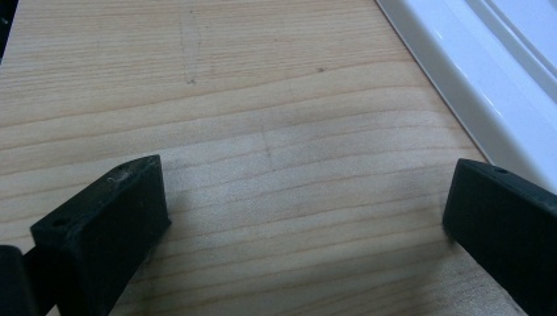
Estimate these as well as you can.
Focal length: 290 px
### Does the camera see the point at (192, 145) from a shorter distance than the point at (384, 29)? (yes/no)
Yes

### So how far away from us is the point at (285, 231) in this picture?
About 9.5 cm

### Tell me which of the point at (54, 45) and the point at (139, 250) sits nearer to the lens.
The point at (139, 250)

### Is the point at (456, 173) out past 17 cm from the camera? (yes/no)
No

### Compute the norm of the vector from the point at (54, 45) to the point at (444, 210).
About 17.6 cm

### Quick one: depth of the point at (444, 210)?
About 9.5 cm

